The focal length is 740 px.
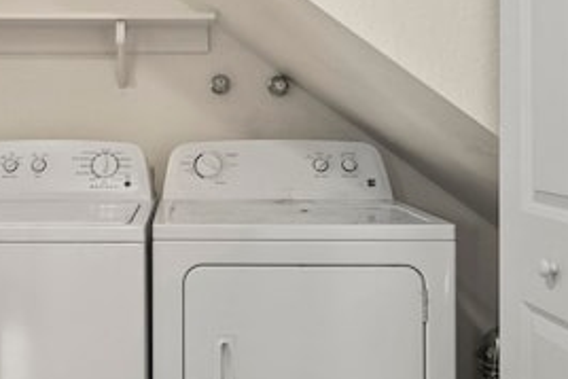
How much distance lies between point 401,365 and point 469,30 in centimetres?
80

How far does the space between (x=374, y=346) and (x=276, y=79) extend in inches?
40.9

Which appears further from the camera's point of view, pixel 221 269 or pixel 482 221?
pixel 482 221

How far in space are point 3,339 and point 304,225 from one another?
77 centimetres

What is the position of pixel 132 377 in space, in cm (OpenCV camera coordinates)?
(-36, 45, 179)

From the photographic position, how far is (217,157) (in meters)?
2.39

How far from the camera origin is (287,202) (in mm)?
2350

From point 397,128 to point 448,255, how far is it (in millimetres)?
455

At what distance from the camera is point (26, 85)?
2.49m

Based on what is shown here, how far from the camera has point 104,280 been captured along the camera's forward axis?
177 cm

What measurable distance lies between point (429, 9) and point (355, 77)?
35 centimetres

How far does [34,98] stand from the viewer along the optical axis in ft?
8.18

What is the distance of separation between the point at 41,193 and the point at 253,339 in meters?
0.92

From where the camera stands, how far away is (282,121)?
8.37 ft

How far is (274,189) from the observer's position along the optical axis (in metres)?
2.37

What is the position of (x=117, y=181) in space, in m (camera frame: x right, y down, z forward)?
(-0.53, -0.03, 2.34)

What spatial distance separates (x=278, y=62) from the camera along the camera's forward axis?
2426 millimetres

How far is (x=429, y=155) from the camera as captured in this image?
2188 mm

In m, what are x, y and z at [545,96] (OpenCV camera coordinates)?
(0.51, -0.19, 1.48)

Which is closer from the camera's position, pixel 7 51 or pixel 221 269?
pixel 221 269

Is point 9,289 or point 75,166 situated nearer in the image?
point 9,289
